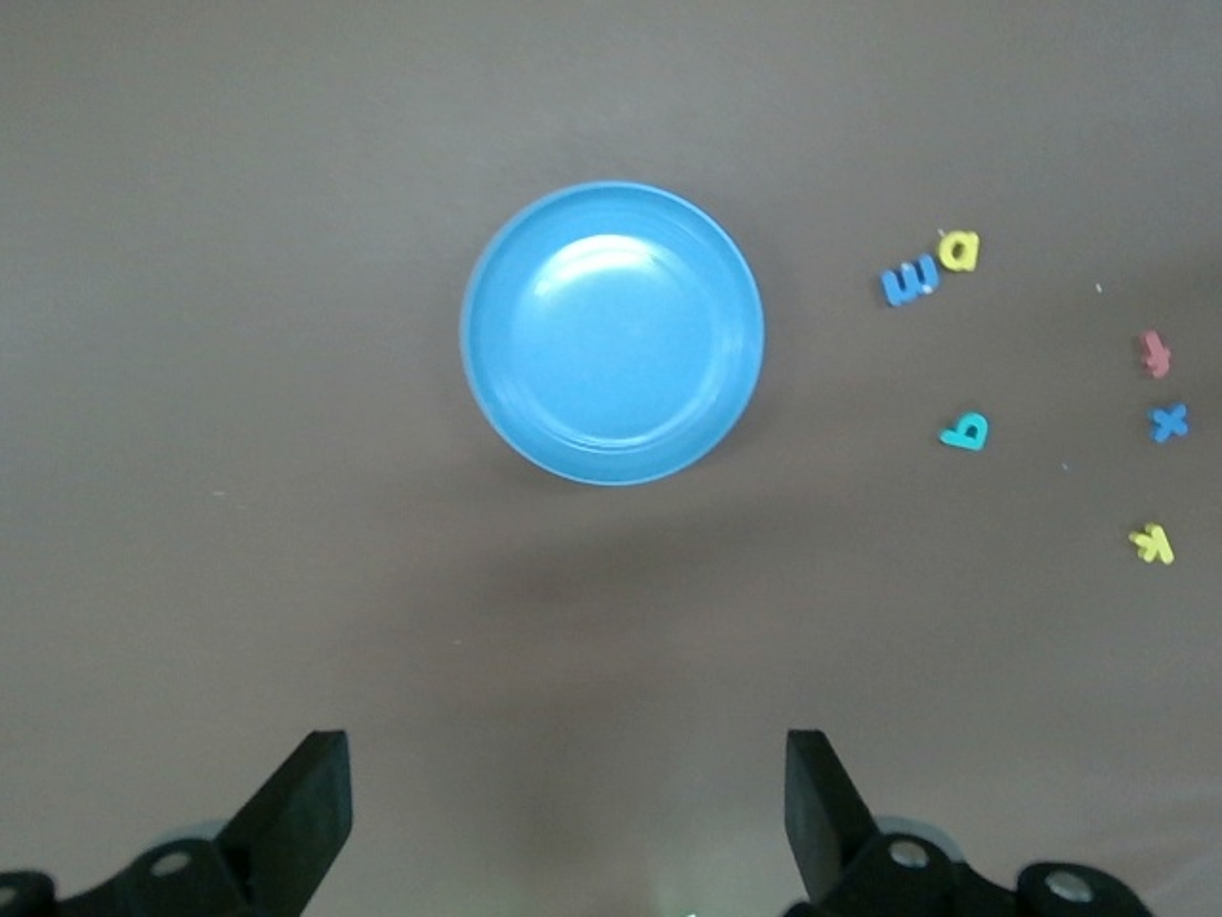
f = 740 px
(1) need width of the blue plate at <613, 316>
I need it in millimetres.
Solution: It's about 199 mm across.
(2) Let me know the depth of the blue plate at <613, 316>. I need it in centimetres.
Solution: Close to 50.0 cm.
